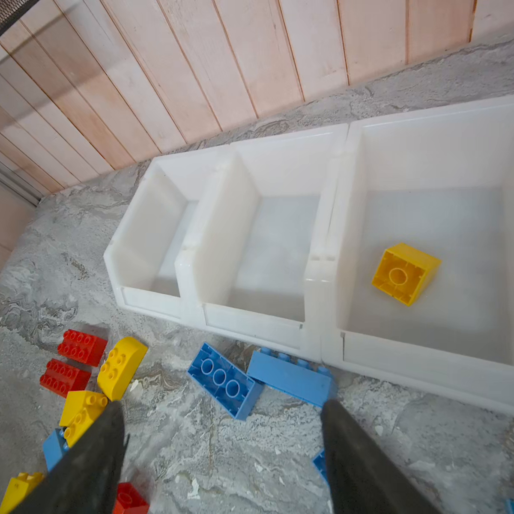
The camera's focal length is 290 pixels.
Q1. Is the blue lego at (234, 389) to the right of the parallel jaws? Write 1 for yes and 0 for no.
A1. 1

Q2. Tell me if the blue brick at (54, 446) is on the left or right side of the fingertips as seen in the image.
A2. left

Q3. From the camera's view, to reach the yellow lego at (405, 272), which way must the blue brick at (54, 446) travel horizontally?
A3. right

